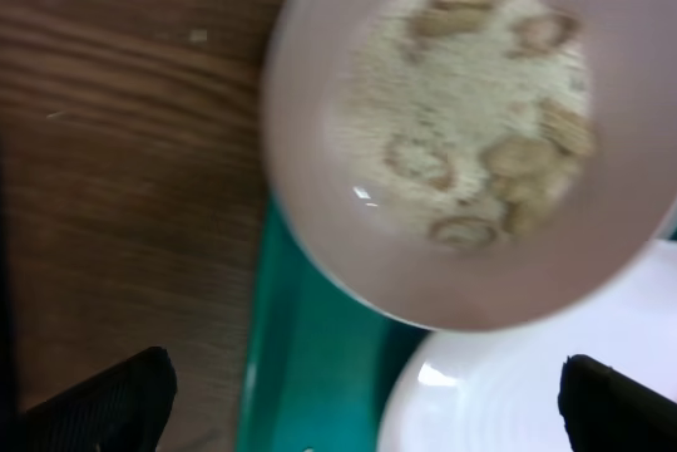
Is the claim 'the plate @ (672,325) is not on the right side of the photo' correct?
(1) yes (2) no
=> 2
After a horizontal flip (left swapped with right), which half of the image would the part of the plate @ (672,325) be in, left or right?
(1) left (2) right
=> 1
